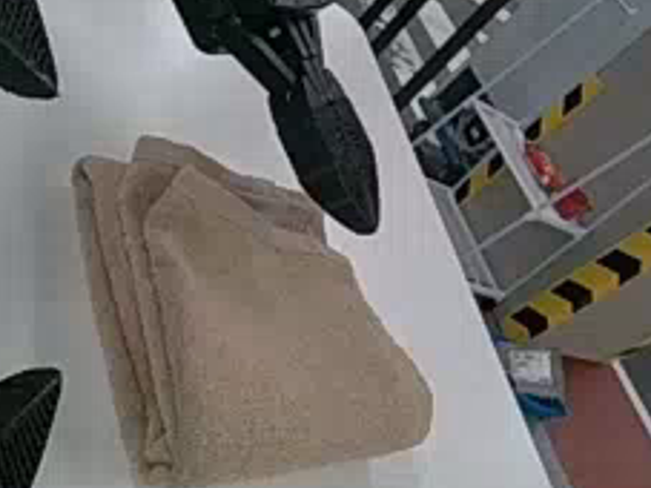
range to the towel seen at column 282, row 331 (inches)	14
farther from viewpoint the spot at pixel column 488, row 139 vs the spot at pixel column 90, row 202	spot at pixel column 488, row 139
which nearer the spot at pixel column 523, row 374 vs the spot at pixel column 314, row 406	spot at pixel column 314, row 406
